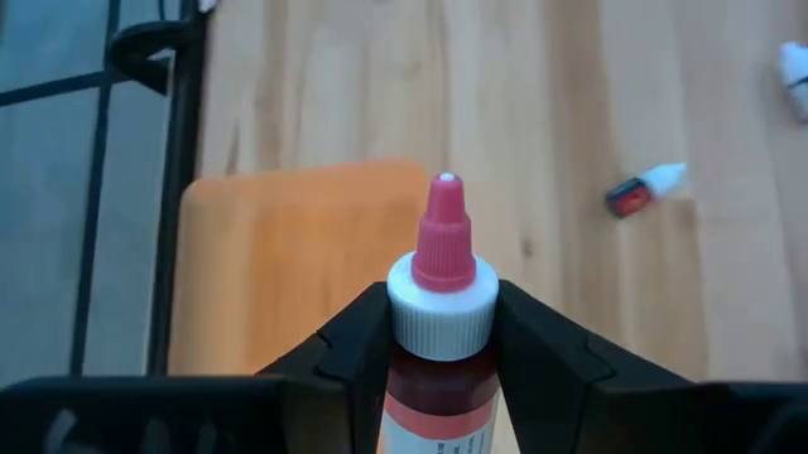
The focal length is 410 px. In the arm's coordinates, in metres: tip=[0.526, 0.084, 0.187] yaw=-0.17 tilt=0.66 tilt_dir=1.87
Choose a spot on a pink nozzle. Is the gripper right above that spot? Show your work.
Pink nozzle: pixel (443, 227)
Spot straight below the gripper: (444, 302)
Error right in the picture: about 0.007 m
Error up in the picture: about 0.014 m
Picture right, in the arm's axes = (cos(yaw), sin(yaw)) = (cos(-0.17), sin(-0.17)) = (0.986, -0.169)
Picture up, in the arm's axes = (-sin(yaw), cos(yaw)) = (0.169, 0.986)
Move = error right * picture right + error up * picture up = 0.007 * (0.986, -0.169) + 0.014 * (0.169, 0.986) = (0.009, 0.013) m
Goal = tip + move = (0.526, 0.084) + (0.009, 0.013) = (0.535, 0.097) m
Distance to move = sqrt(0.009^2 + 0.013^2) = 0.016 m
Lined up (within 0.02 m)? 0.016 < 0.02, so yes
